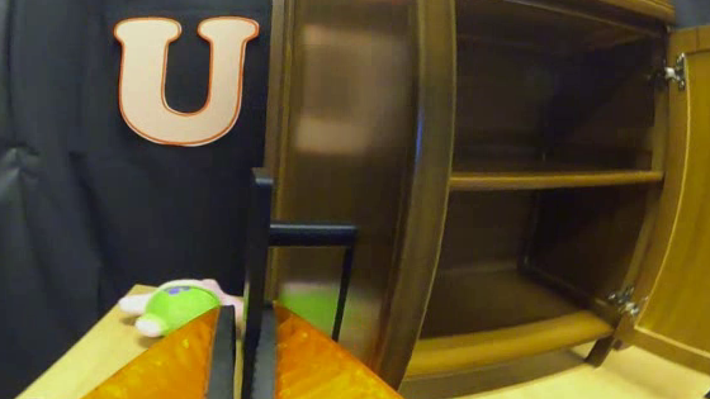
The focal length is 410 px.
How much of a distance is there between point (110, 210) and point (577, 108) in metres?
1.074

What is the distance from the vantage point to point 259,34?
0.781 metres

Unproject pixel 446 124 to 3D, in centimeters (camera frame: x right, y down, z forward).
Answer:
(2.9, -2.5, 12.1)

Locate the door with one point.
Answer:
(356,77)

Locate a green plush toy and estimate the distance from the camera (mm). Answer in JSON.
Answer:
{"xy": [173, 304], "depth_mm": 603}

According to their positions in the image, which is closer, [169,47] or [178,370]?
[178,370]

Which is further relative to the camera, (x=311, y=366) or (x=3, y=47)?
(x=3, y=47)

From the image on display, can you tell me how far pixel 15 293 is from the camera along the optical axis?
0.645m

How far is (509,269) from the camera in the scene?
895 mm

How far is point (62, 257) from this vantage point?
787 millimetres

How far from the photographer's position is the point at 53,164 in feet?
2.419

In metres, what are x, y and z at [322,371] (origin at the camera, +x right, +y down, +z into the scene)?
(-0.006, 0.054, 0.103)

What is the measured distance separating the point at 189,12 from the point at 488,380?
0.986m

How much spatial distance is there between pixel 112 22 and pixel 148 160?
0.387 metres

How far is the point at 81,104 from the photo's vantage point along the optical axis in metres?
0.763

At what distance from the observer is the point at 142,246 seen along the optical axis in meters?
0.909

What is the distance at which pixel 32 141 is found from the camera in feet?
2.219

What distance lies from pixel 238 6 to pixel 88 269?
82.2 cm

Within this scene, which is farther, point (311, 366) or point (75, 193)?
point (75, 193)
